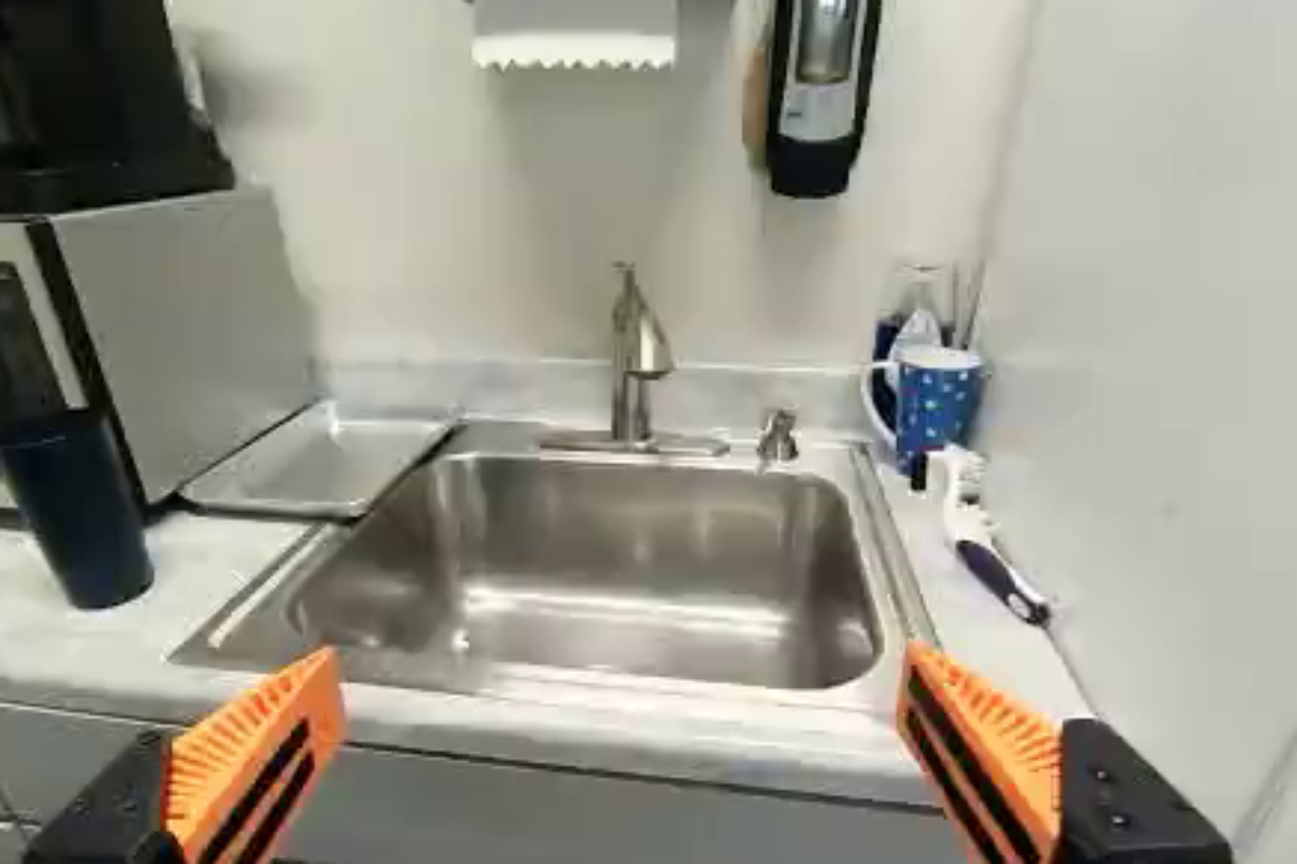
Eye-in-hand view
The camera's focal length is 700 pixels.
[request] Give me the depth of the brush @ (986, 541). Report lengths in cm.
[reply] About 68.8 centimeters.
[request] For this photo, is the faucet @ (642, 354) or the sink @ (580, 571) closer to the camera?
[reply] It's the faucet.
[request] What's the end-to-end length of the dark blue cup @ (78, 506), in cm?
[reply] Roughly 16.7 centimeters at its longest.
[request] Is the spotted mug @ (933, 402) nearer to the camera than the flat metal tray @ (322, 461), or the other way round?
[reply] The spotted mug is nearer.
